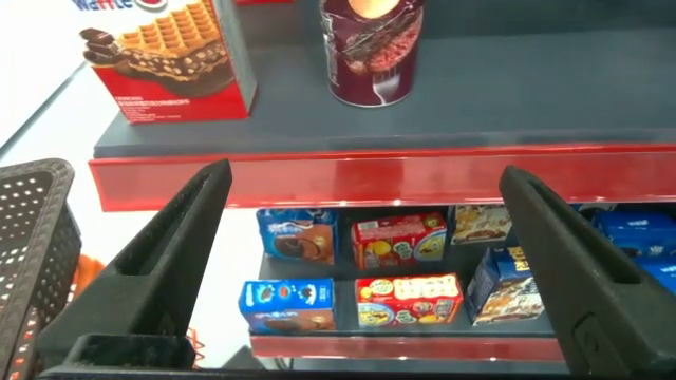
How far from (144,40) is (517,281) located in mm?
461

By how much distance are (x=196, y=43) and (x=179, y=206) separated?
0.16 m

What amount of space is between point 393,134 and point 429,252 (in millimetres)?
394

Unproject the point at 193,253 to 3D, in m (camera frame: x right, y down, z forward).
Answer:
(-0.040, 0.016, 0.096)

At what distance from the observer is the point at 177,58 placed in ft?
0.73

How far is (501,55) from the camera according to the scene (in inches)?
11.24

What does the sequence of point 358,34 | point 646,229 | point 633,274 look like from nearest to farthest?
1. point 633,274
2. point 358,34
3. point 646,229

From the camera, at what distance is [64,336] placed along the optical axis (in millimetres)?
65

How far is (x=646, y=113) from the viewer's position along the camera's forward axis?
9.04 inches

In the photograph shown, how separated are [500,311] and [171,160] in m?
0.47

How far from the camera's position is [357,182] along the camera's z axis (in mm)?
237

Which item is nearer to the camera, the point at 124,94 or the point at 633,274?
the point at 633,274

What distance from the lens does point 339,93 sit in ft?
0.84

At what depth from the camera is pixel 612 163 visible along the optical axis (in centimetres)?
22.0

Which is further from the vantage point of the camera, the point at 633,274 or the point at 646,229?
the point at 646,229

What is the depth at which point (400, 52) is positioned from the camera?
0.23 m

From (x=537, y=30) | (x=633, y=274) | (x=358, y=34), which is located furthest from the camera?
(x=537, y=30)

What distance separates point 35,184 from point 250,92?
25.7cm

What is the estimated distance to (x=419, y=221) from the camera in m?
0.56

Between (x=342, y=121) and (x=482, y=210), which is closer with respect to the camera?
(x=342, y=121)

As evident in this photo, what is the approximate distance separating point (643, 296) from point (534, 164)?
0.552 ft

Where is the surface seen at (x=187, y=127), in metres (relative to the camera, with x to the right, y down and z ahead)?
(-0.112, -0.051, 0.255)

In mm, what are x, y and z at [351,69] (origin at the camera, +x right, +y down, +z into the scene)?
(9, -86, 234)
